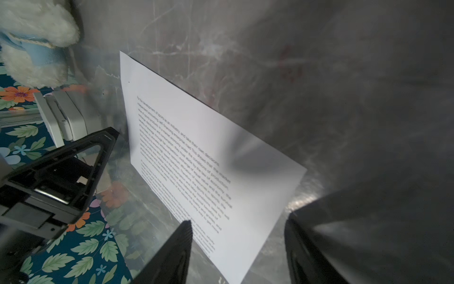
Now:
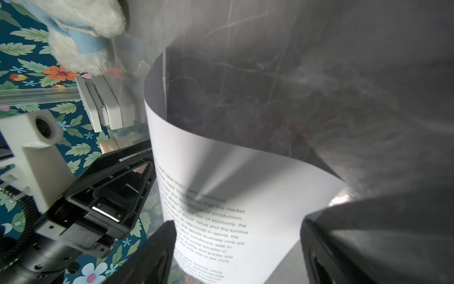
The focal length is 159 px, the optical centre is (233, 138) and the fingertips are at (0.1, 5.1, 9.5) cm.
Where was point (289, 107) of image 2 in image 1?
[201, 75]
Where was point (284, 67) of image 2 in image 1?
[192, 45]
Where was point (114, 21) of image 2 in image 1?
[67, 31]
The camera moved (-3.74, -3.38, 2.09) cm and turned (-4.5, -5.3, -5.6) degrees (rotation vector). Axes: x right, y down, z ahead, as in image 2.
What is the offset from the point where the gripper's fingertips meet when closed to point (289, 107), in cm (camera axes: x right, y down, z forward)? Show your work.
Match in image 1: (201, 75)
Lens distortion: small
Corrected for the turn = (201, 75) rotated by (4.5, 5.3, 5.6) degrees = (222, 59)
Parallax in x = 222 − 289 = -67 px
Pixels from centre = 222 − 233 = -11 px
Depth = (focal length × move right − pixels from centre × move ahead) ÷ parallax = (159 × (-3.74) − (-11) × 2.09) ÷ (-67) = (-594.66 − (-22.99)) ÷ (-67) = -571.67 ÷ (-67) = 8.5 cm
Right of the camera = (x − centre x) × depth ÷ focal length = (289 − 233) × 8.5 ÷ 159 = 3.0 cm
Down from the camera = (y − centre y) × depth ÷ focal length = (107 − 138) × 8.5 ÷ 159 = -1.7 cm
Offset = (right, down, depth) − fingertips = (3.0, -1.7, 8.5) − (0.1, 5.1, 9.5) = (2.9, -6.8, -1.0) cm
If I closed now, would that point be between the fingertips? no
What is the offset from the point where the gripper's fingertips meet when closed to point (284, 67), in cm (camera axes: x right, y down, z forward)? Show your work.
Match in image 1: (192, 45)
Lens distortion: small
Corrected for the turn = (192, 45) rotated by (4.5, 5.3, 5.6) degrees = (216, 26)
Parallax in x = 216 − 284 = -68 px
Pixels from centre = 216 − 233 = -17 px
Depth = (focal length × move right − pixels from centre × move ahead) ÷ parallax = (159 × (-3.74) − (-17) × 2.09) ÷ (-68) = (-594.66 − (-35.53)) ÷ (-68) = -559.13 ÷ (-68) = 8.2 cm
Right of the camera ≈ 2.6 cm
Down from the camera ≈ -3.4 cm
Offset = (right, down, depth) − fingertips = (2.6, -3.4, 8.2) − (0.1, 5.1, 9.5) = (2.5, -8.5, -1.3) cm
If I closed now, would that point be between the fingertips? no
